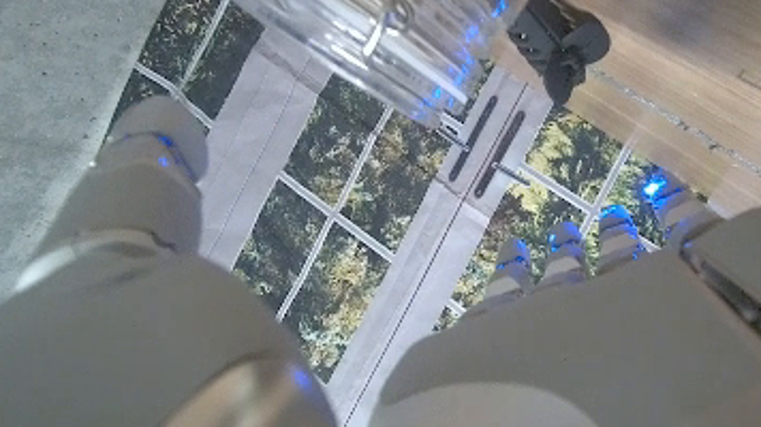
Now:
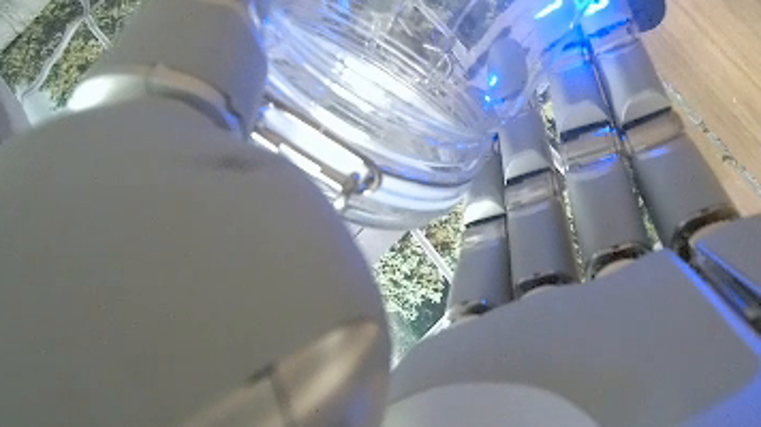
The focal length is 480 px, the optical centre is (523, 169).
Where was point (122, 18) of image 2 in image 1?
hidden
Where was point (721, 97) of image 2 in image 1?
[684, 95]
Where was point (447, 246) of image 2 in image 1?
hidden
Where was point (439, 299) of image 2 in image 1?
hidden
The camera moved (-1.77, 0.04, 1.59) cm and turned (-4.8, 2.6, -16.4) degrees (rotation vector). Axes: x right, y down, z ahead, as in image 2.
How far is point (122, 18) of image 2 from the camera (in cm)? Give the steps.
Same point in image 1: hidden, so can't triangulate
Estimated depth ≈ 73.6 cm
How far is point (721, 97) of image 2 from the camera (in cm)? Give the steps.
Same point in image 1: (684, 95)
Lens distortion: small
Without the rotation = (684, 95) rotated by (4.8, -2.6, 16.4) degrees = (682, 101)
Parallax in x = 682 - 721 = -39 px
Pixels from centre = 682 - 523 = 159 px
Depth = (focal length · move right - pixels from centre · move ahead) / parallax = (480 · (-1.77) - 159 · 1.59) / (-39) = (-849.6 - 252.81) / (-39) = -1102.41 / (-39) = 28.3 cm
